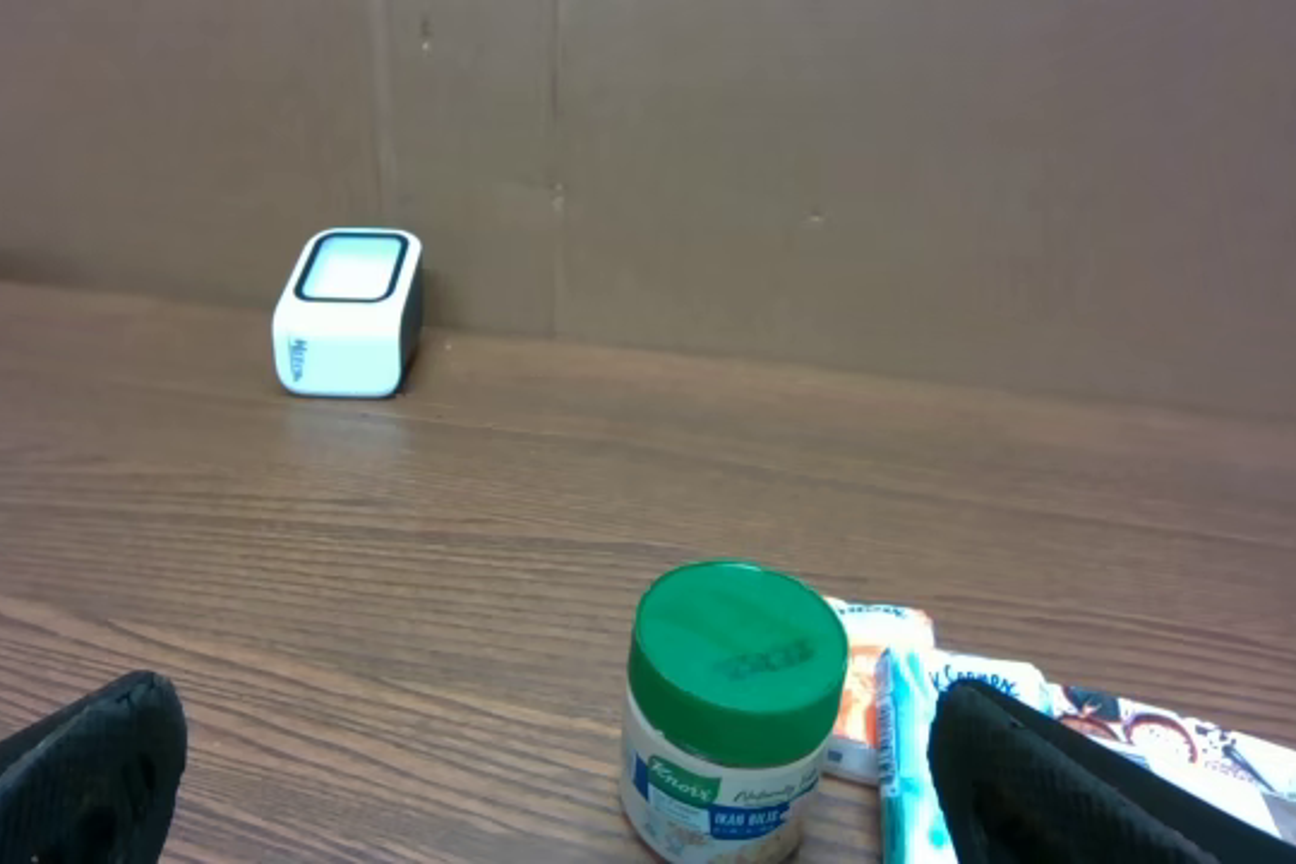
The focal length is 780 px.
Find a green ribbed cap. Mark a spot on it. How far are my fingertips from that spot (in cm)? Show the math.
Where the fingertips would meet: at (560, 714), depth: about 9.5 cm
Green ribbed cap: at (738, 658), depth: about 22.7 cm
Ahead = object depth - fingertip depth = 22.7 - 9.5 = 13.2 cm
Right of the fingertips: about 5.2 cm
Down from the fingertips: about 3.2 cm
Total distance = sqrt(ahead^2 + right^2 + down^2) = sqrt(13.2^2 + 5.2^2 + 3.2^2) = 14.5 cm
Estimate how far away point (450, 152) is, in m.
0.603
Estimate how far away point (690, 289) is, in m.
0.600
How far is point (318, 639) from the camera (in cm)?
34.6
